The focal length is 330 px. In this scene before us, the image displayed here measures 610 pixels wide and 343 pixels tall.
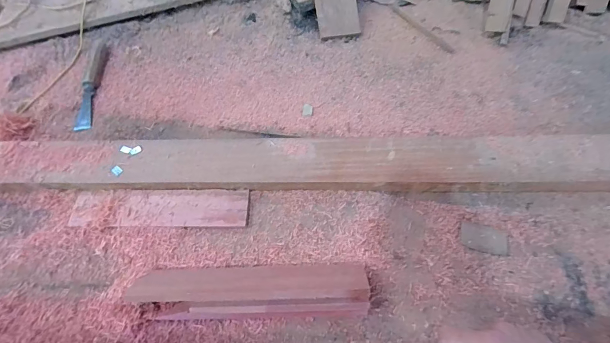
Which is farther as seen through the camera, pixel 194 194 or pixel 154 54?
pixel 154 54

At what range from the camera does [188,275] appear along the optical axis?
543 millimetres

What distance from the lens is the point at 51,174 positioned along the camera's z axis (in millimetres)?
658

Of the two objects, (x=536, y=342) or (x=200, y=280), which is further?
(x=200, y=280)

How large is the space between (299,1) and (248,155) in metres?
0.51

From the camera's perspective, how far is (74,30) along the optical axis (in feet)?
3.07

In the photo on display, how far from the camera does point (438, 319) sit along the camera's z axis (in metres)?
0.52

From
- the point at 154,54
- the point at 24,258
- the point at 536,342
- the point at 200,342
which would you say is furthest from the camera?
the point at 154,54

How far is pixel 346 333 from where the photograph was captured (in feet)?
1.74

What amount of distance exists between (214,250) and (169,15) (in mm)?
727

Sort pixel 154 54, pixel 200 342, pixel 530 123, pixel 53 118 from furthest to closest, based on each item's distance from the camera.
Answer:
pixel 154 54, pixel 53 118, pixel 530 123, pixel 200 342

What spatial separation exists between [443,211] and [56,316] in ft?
2.32

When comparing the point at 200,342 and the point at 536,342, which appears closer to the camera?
the point at 536,342

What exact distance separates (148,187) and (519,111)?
0.81 metres

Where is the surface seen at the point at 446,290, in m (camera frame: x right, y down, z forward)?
(0.236, 0.198, 0.544)

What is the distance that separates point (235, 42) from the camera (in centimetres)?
89.6

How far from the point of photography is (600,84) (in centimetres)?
74.9

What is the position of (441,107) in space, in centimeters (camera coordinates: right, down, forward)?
(30.8, -14.4, 74.1)

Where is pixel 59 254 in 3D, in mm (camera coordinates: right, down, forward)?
(-464, 157, 618)

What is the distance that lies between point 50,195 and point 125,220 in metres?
0.19

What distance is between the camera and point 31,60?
2.941 ft

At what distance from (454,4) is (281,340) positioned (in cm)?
93.2

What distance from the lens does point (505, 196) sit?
0.62 m
